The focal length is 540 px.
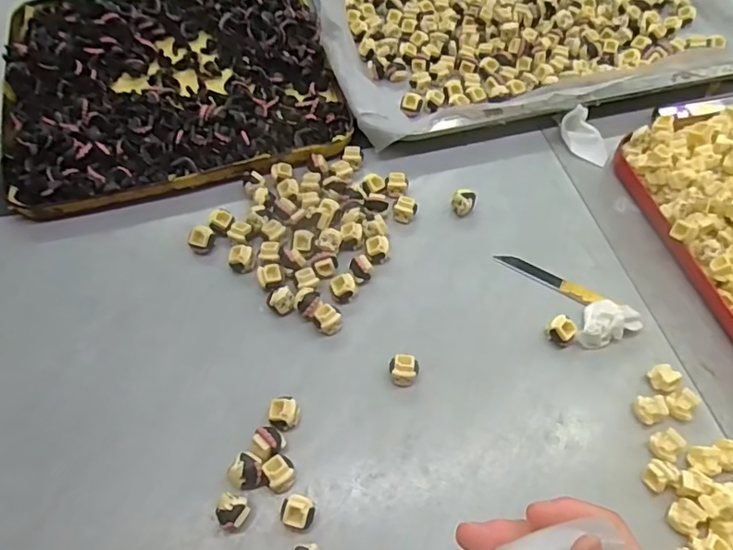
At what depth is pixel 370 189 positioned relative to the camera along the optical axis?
1.215 ft

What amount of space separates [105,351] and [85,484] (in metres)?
0.07

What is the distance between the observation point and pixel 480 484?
10.99 inches

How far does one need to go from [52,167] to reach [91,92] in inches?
3.46

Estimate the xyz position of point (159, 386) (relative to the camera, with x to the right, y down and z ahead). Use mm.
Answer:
(-119, 64, 313)

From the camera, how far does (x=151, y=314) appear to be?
0.33 metres

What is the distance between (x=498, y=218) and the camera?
371 mm

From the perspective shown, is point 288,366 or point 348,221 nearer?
point 288,366

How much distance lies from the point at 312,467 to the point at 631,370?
0.19m

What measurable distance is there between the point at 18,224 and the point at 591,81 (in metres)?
0.43

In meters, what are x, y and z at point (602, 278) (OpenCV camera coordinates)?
(0.152, 0.002, 0.346)

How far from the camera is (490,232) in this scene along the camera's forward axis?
36.5cm

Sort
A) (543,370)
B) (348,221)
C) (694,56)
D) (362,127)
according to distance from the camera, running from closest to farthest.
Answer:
(543,370)
(348,221)
(362,127)
(694,56)

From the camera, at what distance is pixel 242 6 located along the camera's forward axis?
0.47m

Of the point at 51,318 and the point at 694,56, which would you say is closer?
the point at 51,318

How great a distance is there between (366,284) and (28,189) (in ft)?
0.75

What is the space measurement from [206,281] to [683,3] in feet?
1.55

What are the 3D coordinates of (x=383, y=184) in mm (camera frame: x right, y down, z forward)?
(12, -62, 373)

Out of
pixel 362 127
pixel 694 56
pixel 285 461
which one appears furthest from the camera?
pixel 694 56

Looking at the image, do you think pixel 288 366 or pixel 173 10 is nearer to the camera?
pixel 288 366

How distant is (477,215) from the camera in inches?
14.64

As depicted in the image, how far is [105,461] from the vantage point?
29.4 centimetres

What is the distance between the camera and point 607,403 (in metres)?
0.30
